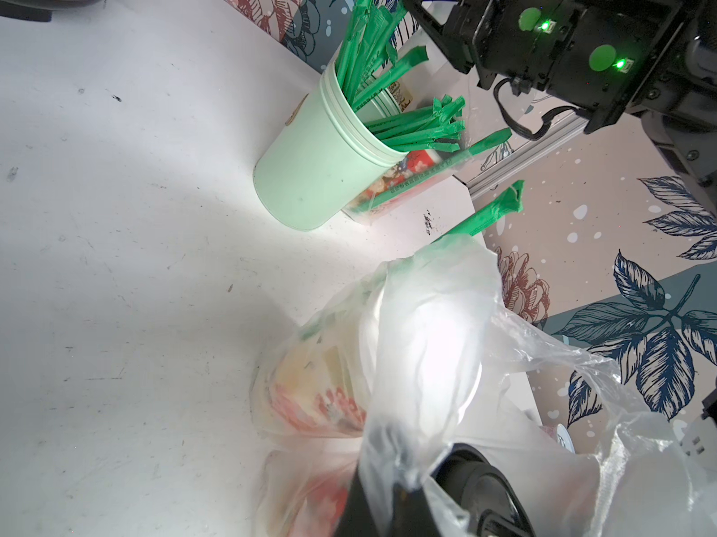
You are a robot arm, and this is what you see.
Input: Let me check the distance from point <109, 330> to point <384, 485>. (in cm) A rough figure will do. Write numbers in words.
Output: Twenty-four centimetres.
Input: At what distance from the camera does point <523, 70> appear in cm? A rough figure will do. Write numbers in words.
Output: Twenty-three centimetres.
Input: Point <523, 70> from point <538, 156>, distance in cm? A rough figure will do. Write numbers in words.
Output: Seventy centimetres.
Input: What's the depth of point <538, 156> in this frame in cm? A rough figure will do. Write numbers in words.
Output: Eighty centimetres.
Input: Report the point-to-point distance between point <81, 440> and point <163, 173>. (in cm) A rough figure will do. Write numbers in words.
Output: Twenty-one centimetres.
